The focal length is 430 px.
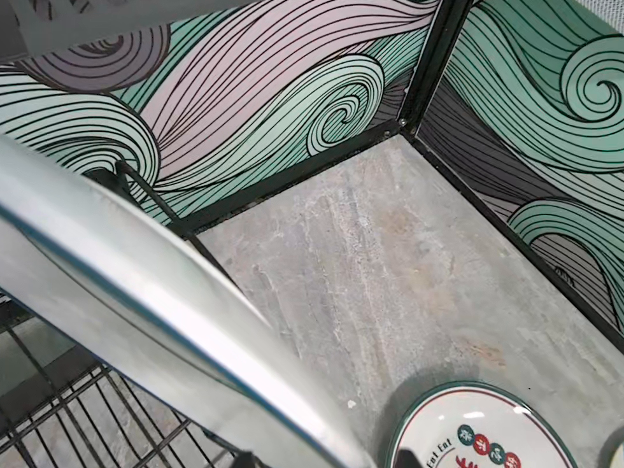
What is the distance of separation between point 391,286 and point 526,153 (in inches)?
10.97

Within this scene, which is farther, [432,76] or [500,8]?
[432,76]

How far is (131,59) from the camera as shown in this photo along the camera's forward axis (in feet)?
1.202

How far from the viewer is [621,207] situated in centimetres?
52.2

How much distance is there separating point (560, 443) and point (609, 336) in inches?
7.04

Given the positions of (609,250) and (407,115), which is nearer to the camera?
(609,250)

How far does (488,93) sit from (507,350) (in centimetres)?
33.5

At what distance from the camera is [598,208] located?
0.545 meters

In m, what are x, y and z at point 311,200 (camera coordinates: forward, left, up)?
(0.563, 0.001, 0.041)

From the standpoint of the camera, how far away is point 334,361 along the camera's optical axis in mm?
454

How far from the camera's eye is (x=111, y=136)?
0.409m

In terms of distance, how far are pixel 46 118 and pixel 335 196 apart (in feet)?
1.091

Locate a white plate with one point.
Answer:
[52, 238]

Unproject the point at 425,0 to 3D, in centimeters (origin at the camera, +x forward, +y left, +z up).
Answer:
(55.2, -15.0, 28.8)

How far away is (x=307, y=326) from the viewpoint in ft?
1.542

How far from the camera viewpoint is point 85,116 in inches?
14.86

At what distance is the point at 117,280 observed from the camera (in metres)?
0.072

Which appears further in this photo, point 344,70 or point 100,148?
point 344,70
